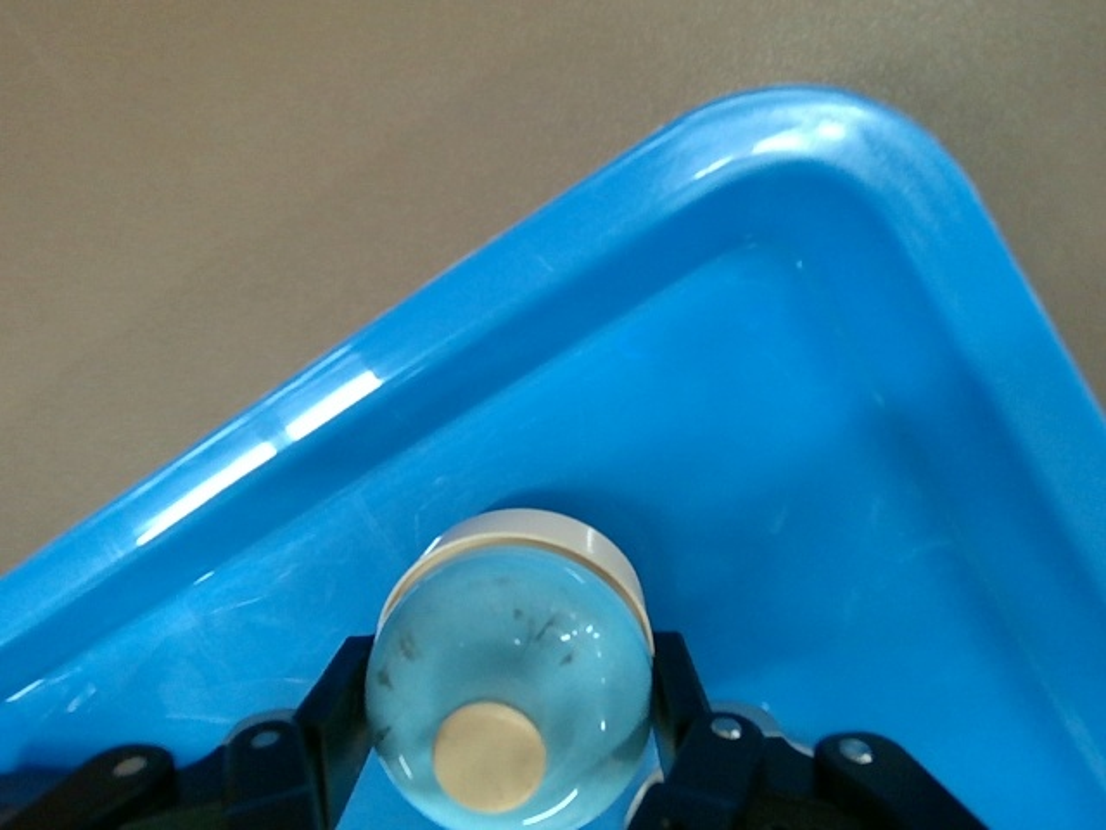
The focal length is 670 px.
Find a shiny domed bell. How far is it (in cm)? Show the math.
Pixel: (505, 682)
Endpoints: (368, 669), (652, 669)
Size in the image = 652 - 368 = 284 px
Real size ~ 5.3 cm
Distance = focal length * real size / size in the image = 670 * 5.3 / 284 = 12.5 cm
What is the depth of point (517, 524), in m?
0.138
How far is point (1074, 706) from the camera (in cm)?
14.1
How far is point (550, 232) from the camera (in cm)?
12.2
